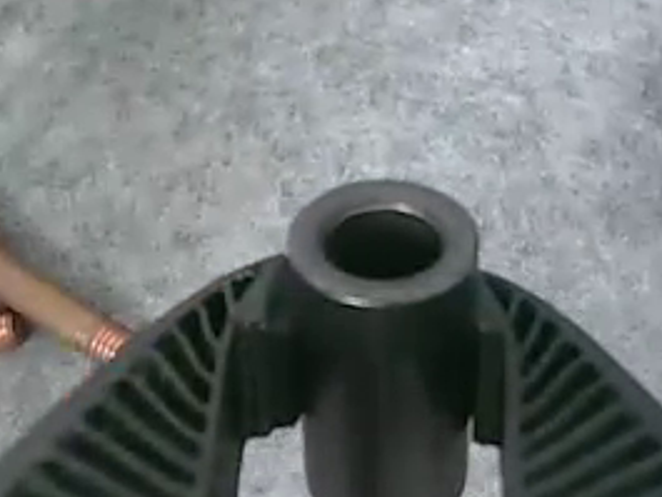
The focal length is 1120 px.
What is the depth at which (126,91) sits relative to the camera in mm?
262

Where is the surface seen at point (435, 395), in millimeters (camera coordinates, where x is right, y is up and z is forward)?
(11, -15, 121)

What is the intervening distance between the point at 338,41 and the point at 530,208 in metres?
0.058

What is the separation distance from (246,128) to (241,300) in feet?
0.433

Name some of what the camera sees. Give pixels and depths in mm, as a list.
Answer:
- black sleeve (380, 350): 115 mm

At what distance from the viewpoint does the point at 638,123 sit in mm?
227

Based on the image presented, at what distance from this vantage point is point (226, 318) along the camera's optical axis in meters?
0.123

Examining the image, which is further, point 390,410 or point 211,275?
point 211,275

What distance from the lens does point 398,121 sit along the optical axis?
0.242 meters

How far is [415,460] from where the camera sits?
0.126 metres

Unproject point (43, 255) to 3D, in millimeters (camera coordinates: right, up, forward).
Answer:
(-63, -1, 261)

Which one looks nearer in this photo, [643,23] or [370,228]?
[370,228]

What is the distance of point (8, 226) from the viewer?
0.867ft

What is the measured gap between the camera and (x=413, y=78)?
0.243m

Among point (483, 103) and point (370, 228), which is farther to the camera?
point (483, 103)

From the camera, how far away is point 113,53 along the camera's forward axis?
26.5 cm

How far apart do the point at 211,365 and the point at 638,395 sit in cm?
4.2

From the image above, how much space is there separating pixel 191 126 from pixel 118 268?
35 millimetres
